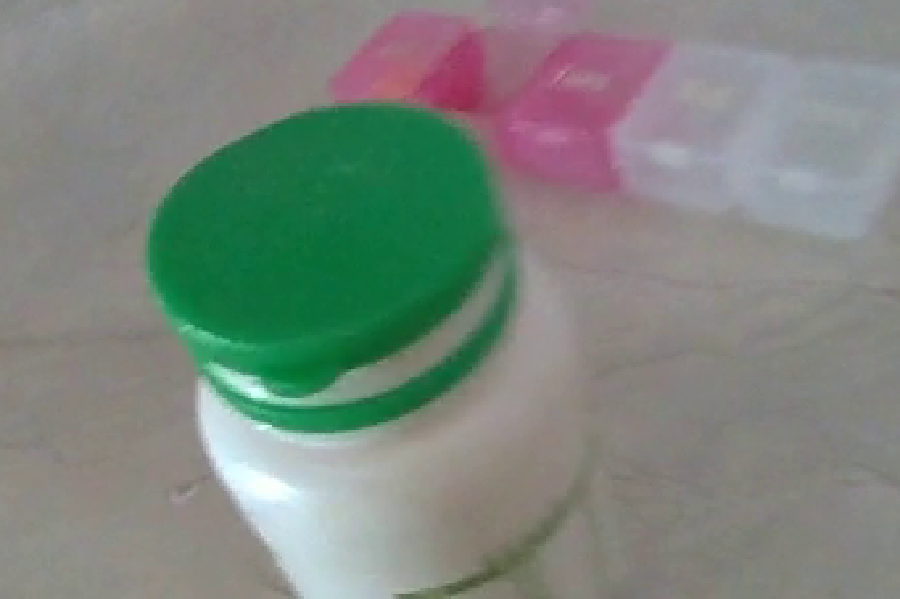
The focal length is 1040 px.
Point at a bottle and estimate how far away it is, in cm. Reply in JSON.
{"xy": [365, 317], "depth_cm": 10.2}
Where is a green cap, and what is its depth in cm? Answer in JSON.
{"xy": [336, 241], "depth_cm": 10.9}
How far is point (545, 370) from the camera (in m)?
0.120
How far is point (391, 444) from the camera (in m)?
0.113
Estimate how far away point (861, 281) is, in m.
0.220
